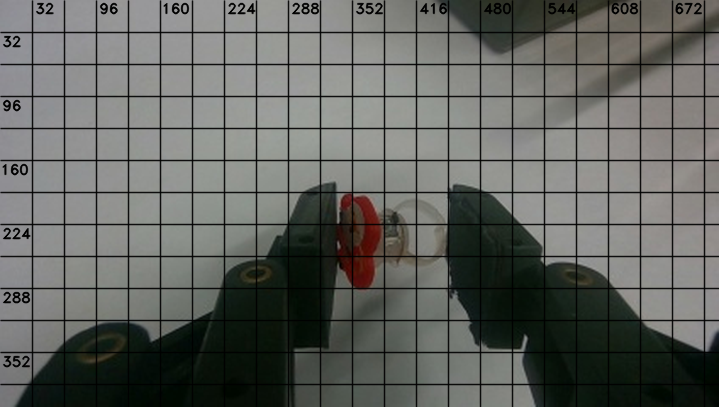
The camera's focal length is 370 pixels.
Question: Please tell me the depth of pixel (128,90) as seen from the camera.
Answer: 0.172 m

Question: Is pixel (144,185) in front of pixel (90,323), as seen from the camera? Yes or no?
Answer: No

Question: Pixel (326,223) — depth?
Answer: 0.086 m

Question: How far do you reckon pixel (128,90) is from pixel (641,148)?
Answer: 0.243 m

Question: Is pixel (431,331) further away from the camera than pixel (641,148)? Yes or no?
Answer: No

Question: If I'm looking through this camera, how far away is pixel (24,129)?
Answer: 0.158 m

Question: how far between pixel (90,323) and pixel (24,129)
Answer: 0.097 m

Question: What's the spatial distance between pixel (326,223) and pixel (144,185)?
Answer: 0.102 m

